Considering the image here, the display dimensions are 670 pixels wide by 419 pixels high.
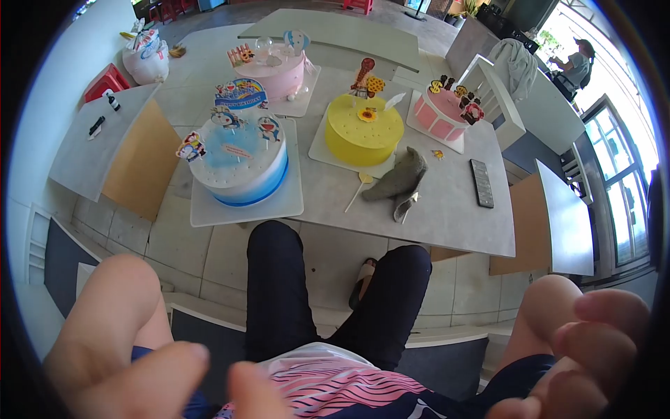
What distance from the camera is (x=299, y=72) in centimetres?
48.6

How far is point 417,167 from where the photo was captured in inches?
18.14

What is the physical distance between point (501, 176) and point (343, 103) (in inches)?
23.17

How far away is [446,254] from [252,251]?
92.2 cm

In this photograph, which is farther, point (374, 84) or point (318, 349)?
point (374, 84)

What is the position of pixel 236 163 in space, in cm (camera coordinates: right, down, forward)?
(-18.1, -9.7, 35.6)

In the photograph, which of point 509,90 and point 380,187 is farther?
point 509,90

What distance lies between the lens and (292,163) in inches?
18.99

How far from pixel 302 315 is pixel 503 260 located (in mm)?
1313

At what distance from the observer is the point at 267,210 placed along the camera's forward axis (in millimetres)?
442

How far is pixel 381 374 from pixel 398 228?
0.320 m

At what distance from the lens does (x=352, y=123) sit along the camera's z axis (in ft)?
1.439

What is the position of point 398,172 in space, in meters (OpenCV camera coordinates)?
(0.147, -0.104, 0.480)

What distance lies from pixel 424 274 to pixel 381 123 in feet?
1.178

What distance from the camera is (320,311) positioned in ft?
2.729

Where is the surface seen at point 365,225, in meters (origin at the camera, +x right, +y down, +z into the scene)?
(0.063, 0.019, 0.464)

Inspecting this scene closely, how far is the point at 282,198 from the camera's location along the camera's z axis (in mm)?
454

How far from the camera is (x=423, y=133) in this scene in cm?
56.9

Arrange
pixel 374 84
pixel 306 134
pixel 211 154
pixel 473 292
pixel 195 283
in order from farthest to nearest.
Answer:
pixel 473 292 > pixel 195 283 > pixel 306 134 > pixel 374 84 > pixel 211 154

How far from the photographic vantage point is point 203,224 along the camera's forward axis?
41.2 centimetres

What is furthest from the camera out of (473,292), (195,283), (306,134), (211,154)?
(473,292)

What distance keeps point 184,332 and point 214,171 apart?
53.9 cm

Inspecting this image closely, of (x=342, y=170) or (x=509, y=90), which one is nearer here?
(x=342, y=170)
